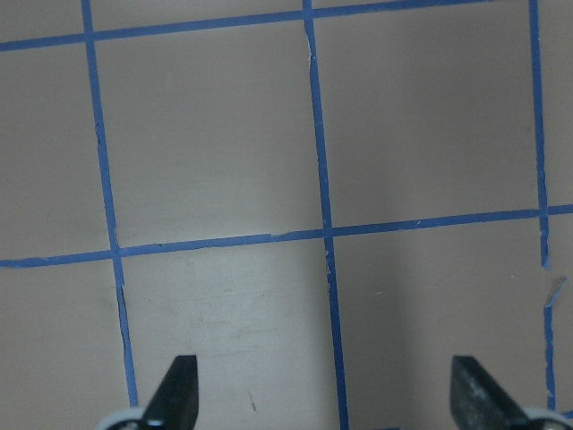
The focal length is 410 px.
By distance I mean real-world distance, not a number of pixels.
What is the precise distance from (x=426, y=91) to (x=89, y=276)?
431 mm

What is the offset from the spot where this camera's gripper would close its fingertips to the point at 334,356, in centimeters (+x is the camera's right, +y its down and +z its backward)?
(3.8, 10.5, -31.4)

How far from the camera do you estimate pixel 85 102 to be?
1.501ft

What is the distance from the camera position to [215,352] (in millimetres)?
475

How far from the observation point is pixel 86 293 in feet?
1.546

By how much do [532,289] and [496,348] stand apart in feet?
0.255

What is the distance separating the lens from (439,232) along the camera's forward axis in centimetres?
46.5

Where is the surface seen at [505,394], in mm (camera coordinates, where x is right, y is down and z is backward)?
(61, 51, -118)

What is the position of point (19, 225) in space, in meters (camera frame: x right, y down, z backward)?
(-0.307, 0.012, -0.466)

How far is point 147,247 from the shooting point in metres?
0.468

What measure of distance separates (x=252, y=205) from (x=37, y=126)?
0.838 ft

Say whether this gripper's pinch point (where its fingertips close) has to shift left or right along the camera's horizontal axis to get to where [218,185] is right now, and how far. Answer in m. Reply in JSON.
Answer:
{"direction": "left", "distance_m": 0.092}

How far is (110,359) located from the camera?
476 mm

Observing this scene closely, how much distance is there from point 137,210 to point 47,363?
207 millimetres

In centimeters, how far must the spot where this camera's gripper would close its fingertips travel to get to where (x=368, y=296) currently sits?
32.1

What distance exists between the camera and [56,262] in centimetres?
46.9

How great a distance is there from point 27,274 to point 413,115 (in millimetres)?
470

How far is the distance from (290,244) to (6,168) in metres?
0.329

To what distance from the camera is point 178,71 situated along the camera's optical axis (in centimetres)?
45.5

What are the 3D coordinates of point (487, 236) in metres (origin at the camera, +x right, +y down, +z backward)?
(0.222, 0.025, -0.466)

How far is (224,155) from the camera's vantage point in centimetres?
46.1

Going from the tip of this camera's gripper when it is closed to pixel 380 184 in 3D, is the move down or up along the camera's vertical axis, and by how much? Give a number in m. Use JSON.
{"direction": "up", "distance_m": 0.091}
